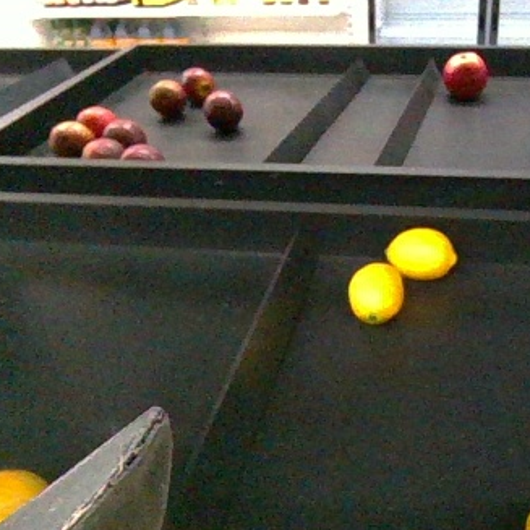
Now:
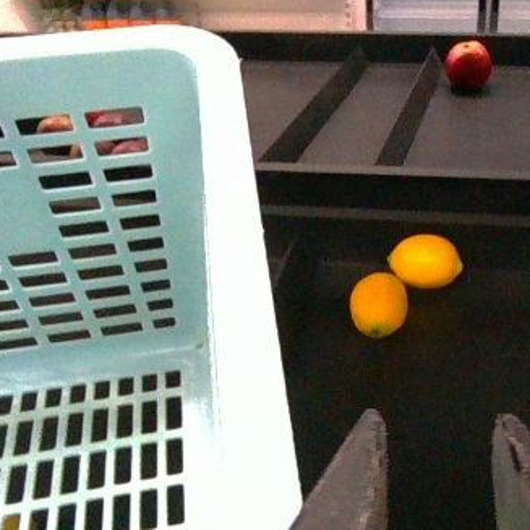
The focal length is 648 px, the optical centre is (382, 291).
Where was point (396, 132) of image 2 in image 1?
[395, 136]
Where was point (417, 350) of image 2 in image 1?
[413, 335]
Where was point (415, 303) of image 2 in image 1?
[411, 292]
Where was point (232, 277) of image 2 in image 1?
moved
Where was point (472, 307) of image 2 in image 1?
[466, 296]
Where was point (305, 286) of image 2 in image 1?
[306, 277]
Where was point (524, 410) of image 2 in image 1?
[514, 389]
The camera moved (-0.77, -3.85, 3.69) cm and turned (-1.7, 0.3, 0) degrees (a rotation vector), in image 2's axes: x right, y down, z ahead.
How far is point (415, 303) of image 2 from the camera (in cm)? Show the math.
Match in image 1: (411, 292)
Lens distortion: small
With the camera's turn undone = (411, 292) rotated by (1.7, -0.3, 0) degrees = (408, 273)
Shift in y = 273 − 303 = -30 px
Pixels from centre = 273 − 291 = -18 px
Depth = (focal length × move down − pixels from centre × move ahead) / shift = (648 × (-3.85) − (-18) × 3.69) / (-30) = (-2494.8 − (-66.42)) / (-30) = -2428.38 / (-30) = 80.9 cm
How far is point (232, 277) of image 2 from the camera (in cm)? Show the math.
Match in image 1: it moved, so can't triangulate
Estimated depth ≈ 19.6 cm
